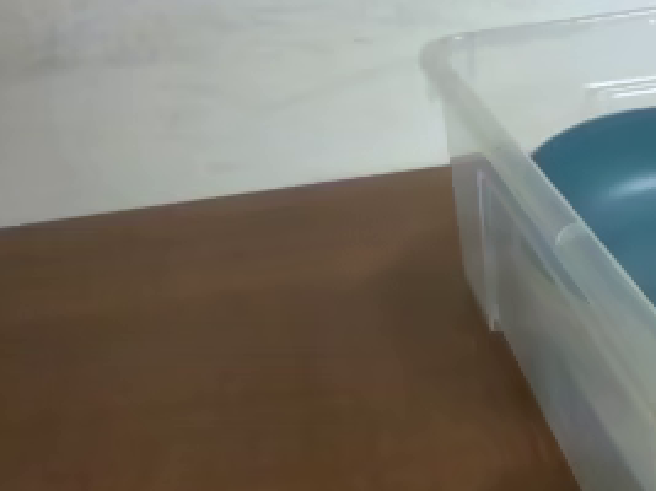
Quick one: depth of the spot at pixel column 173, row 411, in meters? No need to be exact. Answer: 0.40 m
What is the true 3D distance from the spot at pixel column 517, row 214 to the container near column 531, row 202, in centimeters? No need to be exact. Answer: 4 cm
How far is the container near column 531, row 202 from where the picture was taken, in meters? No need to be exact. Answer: 0.26 m
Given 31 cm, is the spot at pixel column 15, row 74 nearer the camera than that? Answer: no
